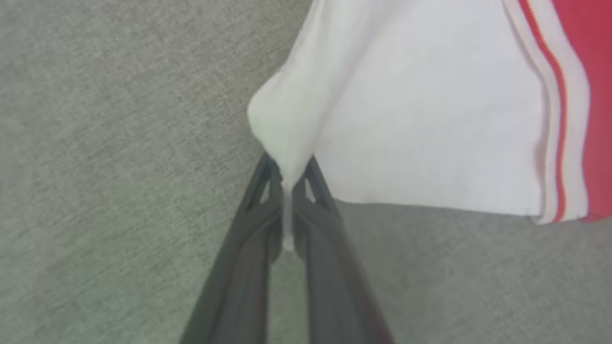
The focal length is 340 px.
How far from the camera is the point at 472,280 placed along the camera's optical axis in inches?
5.09

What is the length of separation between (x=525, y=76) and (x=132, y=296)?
165 millimetres

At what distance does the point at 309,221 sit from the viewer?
0.078m

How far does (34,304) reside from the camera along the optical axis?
0.124 m

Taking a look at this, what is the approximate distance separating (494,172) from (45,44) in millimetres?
178

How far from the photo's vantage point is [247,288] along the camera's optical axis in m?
0.065

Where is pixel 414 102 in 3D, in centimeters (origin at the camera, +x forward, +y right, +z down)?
(12.2, 4.0, -2.6)

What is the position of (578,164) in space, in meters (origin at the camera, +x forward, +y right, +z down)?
(0.125, 0.102, -0.003)

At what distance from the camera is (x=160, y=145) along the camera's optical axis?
0.402ft

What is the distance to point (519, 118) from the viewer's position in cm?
12.4

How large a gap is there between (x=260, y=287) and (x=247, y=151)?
6.5 centimetres

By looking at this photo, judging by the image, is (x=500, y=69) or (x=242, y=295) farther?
(x=500, y=69)

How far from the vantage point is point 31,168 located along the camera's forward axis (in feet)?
0.403

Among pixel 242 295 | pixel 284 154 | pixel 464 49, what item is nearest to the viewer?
pixel 242 295

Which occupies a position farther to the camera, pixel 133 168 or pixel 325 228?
pixel 133 168

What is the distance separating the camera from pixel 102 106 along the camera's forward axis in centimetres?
12.3

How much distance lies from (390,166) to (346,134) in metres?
0.020
